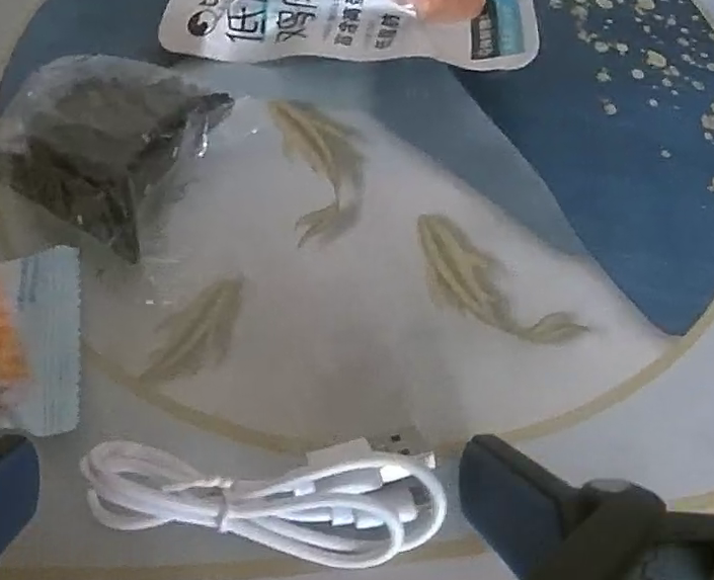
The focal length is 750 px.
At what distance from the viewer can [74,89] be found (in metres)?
0.184

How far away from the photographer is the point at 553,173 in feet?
0.666

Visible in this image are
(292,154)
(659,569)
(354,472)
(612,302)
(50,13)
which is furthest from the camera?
(50,13)

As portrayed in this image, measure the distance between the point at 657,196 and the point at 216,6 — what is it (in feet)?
0.469

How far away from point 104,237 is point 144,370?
0.114ft

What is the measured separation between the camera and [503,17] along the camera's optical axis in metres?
0.211

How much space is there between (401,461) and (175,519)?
0.048 m

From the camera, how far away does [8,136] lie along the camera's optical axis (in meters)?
0.178

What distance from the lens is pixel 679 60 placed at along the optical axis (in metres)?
0.227

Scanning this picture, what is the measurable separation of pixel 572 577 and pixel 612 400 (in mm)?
104

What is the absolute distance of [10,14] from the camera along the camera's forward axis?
238 millimetres

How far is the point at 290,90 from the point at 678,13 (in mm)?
141

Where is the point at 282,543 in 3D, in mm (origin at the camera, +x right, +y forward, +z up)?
(-14, 147, -51)

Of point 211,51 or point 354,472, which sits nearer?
point 354,472

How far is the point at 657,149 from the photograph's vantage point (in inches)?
8.19

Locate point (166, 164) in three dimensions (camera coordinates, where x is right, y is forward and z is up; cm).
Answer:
(-4.8, 18.6, 3.2)

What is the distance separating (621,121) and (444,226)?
0.068 m

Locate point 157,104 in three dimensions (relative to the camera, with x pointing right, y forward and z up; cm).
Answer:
(-5.1, 18.6, 4.8)

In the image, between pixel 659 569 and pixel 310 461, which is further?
pixel 310 461

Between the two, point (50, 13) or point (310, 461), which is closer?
point (310, 461)

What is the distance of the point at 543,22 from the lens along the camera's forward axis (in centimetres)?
23.2

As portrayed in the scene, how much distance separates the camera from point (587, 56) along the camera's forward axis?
0.739ft

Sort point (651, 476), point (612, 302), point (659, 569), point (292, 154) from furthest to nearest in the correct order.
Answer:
point (292, 154)
point (612, 302)
point (651, 476)
point (659, 569)
